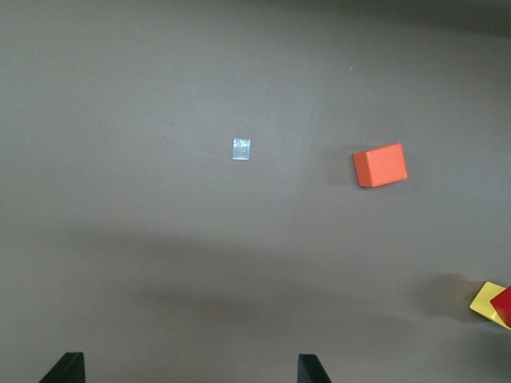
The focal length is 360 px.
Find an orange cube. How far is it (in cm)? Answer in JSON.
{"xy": [381, 165], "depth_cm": 48.9}
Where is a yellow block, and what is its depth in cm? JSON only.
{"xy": [480, 304], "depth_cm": 55.0}
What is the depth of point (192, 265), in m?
0.556
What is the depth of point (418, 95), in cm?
52.0
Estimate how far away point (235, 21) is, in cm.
50.6
